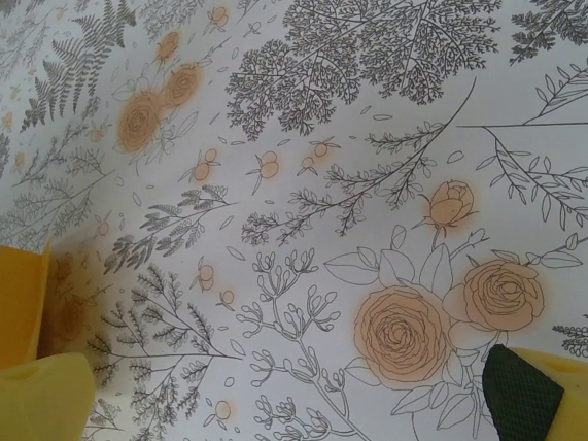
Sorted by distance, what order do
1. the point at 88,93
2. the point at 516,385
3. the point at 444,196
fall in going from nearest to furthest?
the point at 516,385
the point at 444,196
the point at 88,93

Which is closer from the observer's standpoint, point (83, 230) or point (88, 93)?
point (83, 230)

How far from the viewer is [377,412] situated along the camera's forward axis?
16.3 centimetres

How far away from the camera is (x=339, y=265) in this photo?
184 mm

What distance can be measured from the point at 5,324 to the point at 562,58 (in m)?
0.32

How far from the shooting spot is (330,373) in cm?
17.6

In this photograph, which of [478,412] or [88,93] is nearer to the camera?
[478,412]

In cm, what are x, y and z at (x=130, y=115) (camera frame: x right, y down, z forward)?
(-11.7, -7.4, 28.2)

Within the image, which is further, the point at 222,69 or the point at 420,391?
the point at 222,69

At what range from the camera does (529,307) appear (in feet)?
0.48

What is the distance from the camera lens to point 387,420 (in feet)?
0.53

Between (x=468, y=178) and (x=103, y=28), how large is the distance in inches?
12.30

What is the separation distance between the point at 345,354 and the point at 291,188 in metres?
0.08

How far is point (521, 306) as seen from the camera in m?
0.15

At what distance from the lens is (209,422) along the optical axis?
200 millimetres

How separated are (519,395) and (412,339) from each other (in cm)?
8.0

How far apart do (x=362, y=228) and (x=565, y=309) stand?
81 mm

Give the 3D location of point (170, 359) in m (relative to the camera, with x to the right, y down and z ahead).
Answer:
(-0.068, 0.076, 0.220)

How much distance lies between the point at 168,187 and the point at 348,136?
0.392 feet

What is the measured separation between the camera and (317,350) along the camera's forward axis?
180 mm

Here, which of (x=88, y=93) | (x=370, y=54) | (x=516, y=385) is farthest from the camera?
(x=88, y=93)

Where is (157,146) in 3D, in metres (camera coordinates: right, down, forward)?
(-0.090, -0.048, 0.261)

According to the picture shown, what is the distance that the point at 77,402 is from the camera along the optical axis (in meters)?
0.09
